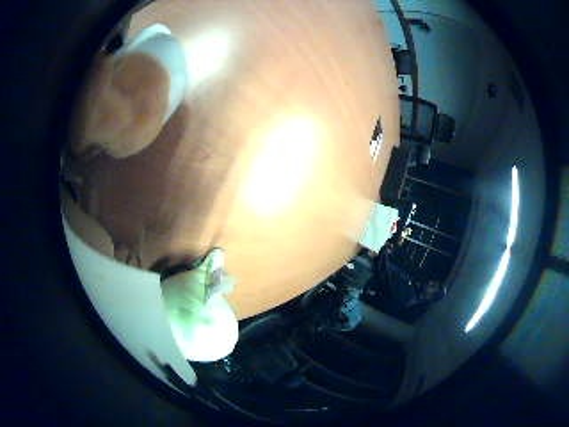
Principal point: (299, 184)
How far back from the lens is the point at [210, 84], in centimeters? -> It's 9.3cm away.
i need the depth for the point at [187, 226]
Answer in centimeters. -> About 11.4cm from the camera.
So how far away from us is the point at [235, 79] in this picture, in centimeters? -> Estimated at 10.8cm.
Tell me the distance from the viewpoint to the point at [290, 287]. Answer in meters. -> Roughly 0.337m.
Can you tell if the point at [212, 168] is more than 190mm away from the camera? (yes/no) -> No
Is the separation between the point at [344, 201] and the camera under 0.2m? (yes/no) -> No
